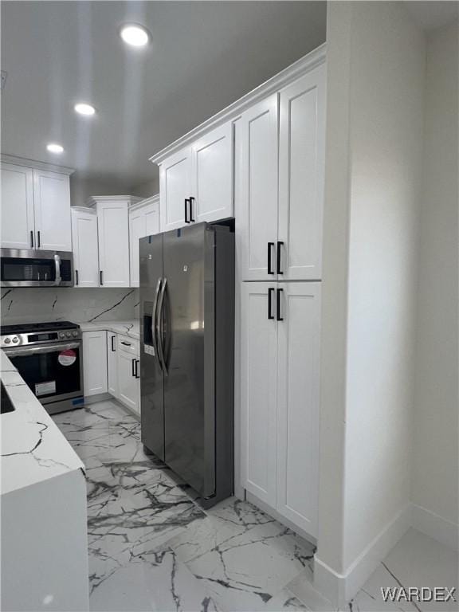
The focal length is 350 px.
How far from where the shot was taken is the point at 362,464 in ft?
4.97

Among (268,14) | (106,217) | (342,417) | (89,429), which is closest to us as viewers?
(342,417)

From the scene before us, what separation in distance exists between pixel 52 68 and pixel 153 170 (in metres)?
1.88

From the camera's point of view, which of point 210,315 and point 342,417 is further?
point 210,315

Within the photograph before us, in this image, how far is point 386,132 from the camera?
4.98 ft

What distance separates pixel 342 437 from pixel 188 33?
208cm

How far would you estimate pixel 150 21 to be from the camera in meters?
1.72

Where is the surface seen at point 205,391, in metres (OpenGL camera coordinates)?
(-0.14, -0.49, -2.00)

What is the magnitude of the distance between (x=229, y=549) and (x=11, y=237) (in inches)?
132

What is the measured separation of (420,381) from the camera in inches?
75.1

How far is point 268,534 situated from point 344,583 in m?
0.51

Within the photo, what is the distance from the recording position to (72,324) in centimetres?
379

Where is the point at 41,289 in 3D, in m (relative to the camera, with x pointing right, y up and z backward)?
(-2.13, 0.19, -3.97)

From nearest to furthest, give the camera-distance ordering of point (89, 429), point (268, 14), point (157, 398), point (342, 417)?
point (342, 417) < point (268, 14) < point (157, 398) < point (89, 429)

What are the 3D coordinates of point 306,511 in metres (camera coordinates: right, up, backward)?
(0.38, -1.02, -1.73)

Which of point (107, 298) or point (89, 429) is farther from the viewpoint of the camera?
point (107, 298)

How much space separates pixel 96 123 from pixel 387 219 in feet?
7.81

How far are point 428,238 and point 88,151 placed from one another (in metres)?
3.04

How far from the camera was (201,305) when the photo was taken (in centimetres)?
198

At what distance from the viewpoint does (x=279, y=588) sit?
1539 millimetres

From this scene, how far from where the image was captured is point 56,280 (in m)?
3.67

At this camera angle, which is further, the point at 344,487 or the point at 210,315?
the point at 210,315

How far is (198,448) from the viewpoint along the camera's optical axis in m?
2.08
